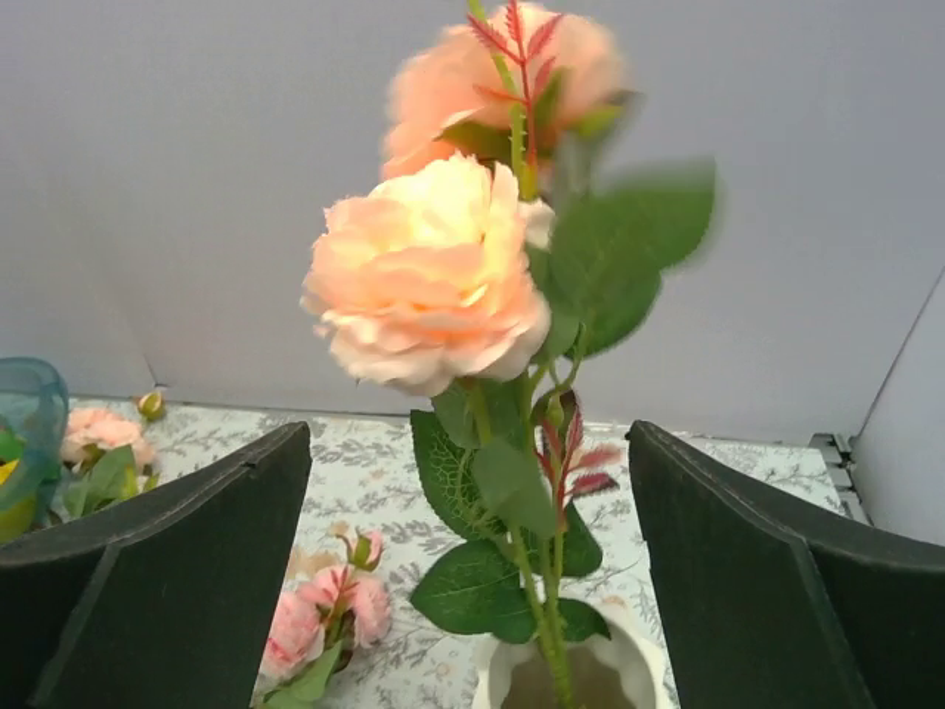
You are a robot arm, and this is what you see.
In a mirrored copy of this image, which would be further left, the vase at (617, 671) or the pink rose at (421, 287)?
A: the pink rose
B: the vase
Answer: B
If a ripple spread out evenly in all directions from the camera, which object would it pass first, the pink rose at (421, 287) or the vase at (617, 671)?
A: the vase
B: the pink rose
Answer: B
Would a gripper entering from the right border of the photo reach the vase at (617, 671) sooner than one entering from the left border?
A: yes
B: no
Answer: A
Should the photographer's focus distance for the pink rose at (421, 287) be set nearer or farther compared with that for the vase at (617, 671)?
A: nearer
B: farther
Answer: A
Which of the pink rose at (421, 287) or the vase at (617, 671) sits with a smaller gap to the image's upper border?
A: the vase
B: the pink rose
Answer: B
